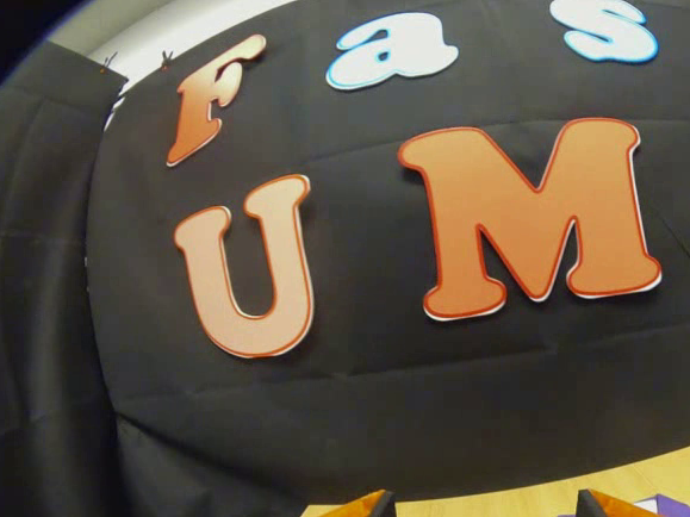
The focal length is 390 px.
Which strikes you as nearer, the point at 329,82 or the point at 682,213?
the point at 682,213

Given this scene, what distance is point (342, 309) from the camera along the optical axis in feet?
2.103

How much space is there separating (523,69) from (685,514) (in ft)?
2.911

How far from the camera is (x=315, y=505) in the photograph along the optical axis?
69.8cm

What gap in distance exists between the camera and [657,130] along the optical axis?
459 mm

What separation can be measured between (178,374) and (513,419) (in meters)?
0.722

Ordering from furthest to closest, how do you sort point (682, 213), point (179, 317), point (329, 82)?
point (179, 317), point (329, 82), point (682, 213)

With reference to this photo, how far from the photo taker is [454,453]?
0.587 meters

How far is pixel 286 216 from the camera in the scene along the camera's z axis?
0.674m

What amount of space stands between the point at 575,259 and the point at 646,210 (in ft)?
0.532

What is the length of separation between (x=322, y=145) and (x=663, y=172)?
0.584 meters

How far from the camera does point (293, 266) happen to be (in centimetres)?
66.9

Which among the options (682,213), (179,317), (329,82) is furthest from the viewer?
(179,317)

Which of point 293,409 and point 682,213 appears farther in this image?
point 293,409

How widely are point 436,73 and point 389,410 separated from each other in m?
0.686

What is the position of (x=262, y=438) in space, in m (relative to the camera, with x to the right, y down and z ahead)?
(-0.201, 0.406, 0.714)

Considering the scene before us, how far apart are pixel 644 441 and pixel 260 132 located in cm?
101.5

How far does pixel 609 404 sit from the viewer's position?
0.493m

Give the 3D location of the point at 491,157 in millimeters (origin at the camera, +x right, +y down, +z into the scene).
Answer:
(214, -188, 553)

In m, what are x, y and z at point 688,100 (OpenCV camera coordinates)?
(0.558, -0.390, 0.435)

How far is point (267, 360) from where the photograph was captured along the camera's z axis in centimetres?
69.8

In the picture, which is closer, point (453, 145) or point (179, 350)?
point (453, 145)

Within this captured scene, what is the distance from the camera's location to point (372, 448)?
637mm
